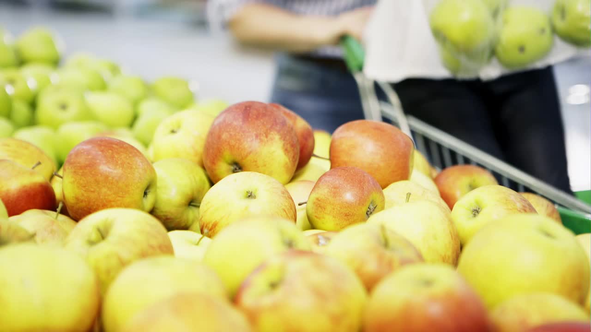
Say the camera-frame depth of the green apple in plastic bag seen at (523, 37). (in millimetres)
The depth is 844 mm.

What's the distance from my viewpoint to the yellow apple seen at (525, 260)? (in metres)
Roughly 0.475 m from the viewpoint.

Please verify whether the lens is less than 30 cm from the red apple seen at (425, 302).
no

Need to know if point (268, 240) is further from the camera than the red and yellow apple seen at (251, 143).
no

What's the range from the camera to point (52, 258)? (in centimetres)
46.2 cm, roughly.

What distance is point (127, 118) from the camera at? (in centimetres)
Around 105.6 cm.

